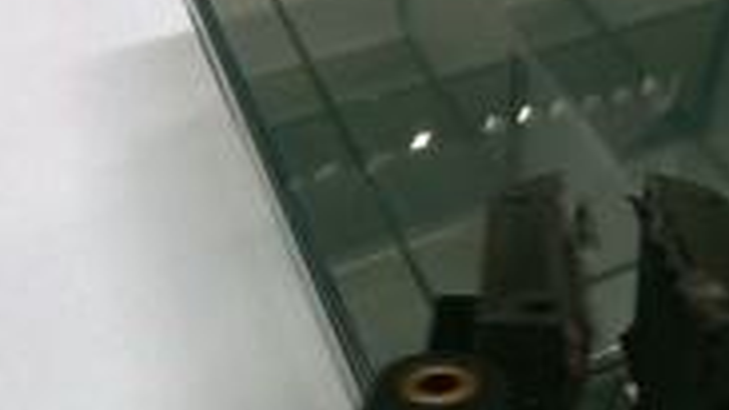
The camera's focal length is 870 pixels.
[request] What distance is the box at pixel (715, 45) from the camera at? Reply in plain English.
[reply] From the look of it, the box at pixel (715, 45) is 16.9 cm from the camera.
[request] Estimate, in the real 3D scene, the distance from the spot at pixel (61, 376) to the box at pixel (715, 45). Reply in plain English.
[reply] Measured in 3D, the distance from the spot at pixel (61, 376) to the box at pixel (715, 45) is 14.1 cm.
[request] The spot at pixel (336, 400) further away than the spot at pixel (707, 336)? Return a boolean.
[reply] True
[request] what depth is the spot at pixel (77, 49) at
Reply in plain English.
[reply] In this image, the depth of the spot at pixel (77, 49) is roughly 23.1 cm.
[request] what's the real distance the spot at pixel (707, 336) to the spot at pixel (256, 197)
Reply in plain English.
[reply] From the spot at pixel (707, 336) to the spot at pixel (256, 197) it is 13.3 cm.
